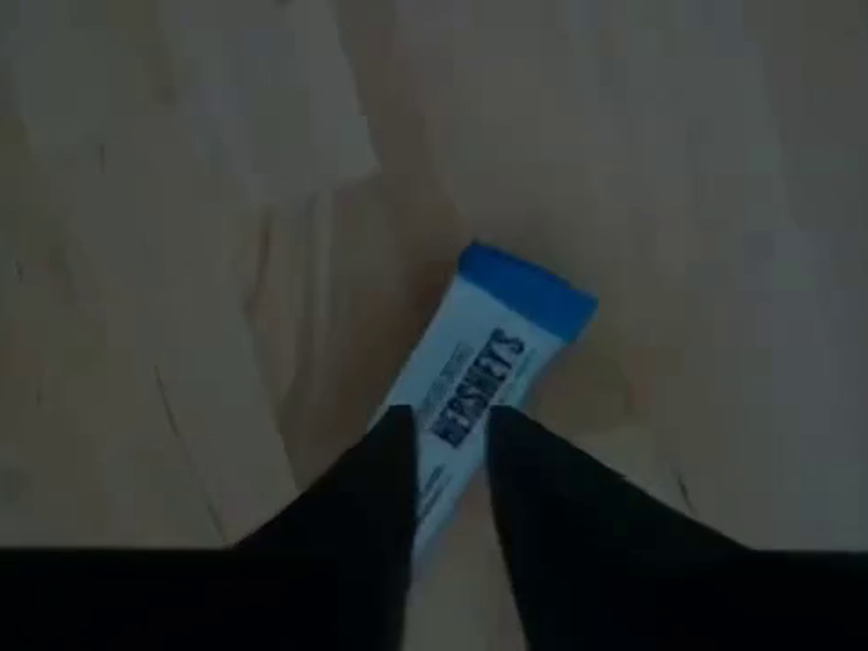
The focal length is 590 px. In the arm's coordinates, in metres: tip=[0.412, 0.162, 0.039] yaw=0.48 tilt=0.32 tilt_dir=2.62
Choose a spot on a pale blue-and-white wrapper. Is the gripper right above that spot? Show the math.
Pale blue-and-white wrapper: at (514, 315)
Spot straight below the gripper: (467, 403)
Error right in the image ≈ 0.009 m
Error up in the image ≈ 0.020 m
Image right, in the arm's axes = (cos(yaw), sin(yaw)) = (cos(0.48), sin(0.48)) = (0.887, 0.462)
Image up, in the arm's axes = (-sin(yaw), cos(yaw)) = (-0.462, 0.887)
Move = error right * image right + error up * image up = 0.009 * (0.887, 0.462) + 0.020 * (-0.462, 0.887) = (-0.001, 0.022) m
New position = tip + move = (0.412, 0.162) + (-0.001, 0.022) = (0.411, 0.184) m
Distance to move = sqrt((-0.001)^2 + 0.022^2) = 0.022 m
Lined up (within 0.02 m)? 0.022 >= 0.02, so no
